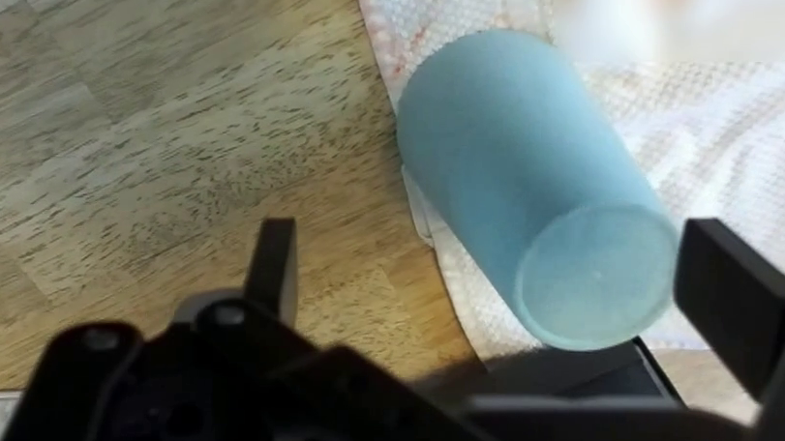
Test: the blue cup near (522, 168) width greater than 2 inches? yes
